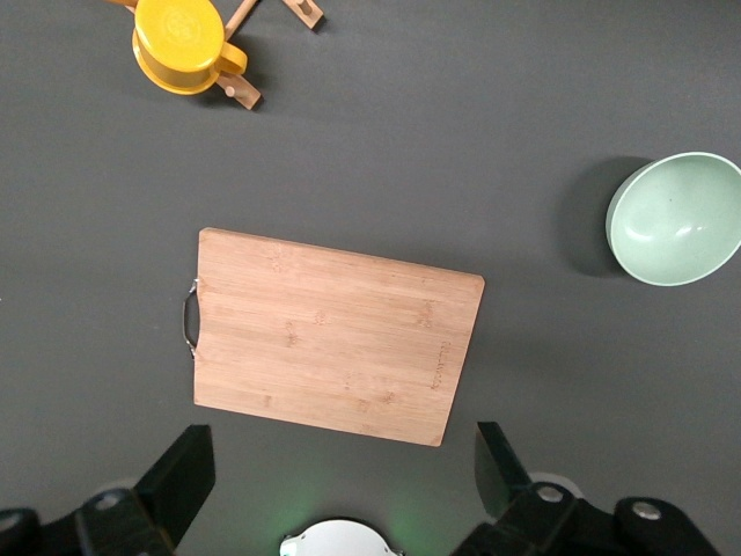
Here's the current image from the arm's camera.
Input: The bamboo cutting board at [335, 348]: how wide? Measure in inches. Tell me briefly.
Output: Looks like 13 inches.
